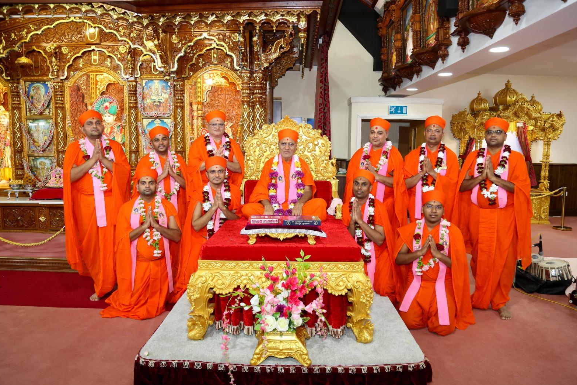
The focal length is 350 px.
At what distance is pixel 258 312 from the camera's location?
2805mm

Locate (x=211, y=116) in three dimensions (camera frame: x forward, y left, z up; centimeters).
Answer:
(489, 106, 105)

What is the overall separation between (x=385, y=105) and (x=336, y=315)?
8.45 m

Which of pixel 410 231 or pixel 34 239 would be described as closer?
pixel 410 231

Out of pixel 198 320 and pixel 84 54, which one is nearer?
pixel 198 320

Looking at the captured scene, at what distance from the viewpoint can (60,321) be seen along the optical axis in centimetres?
397

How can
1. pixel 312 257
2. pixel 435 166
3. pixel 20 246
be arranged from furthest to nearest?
pixel 20 246, pixel 435 166, pixel 312 257

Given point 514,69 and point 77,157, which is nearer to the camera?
point 77,157

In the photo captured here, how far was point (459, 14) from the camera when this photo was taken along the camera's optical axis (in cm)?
519

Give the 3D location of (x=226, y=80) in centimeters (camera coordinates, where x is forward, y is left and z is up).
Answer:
(758, 133, 241)

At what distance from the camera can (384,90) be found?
10.7 metres

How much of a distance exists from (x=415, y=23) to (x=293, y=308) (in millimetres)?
6661

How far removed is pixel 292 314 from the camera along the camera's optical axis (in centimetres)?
268

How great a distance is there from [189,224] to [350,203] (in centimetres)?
210

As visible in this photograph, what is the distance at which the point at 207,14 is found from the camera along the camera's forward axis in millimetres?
6352

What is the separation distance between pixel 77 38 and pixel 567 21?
860 centimetres

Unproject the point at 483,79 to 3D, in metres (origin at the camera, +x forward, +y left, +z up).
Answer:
(10.51, -5.85, 3.37)

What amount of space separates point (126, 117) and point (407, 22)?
6.62 meters

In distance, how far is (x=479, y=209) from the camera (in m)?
4.37

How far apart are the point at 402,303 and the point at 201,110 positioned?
18.9 feet

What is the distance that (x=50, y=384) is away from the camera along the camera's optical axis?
9.57 feet

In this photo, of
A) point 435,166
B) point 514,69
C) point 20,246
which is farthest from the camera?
point 514,69

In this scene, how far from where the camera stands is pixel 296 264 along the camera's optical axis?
284 centimetres
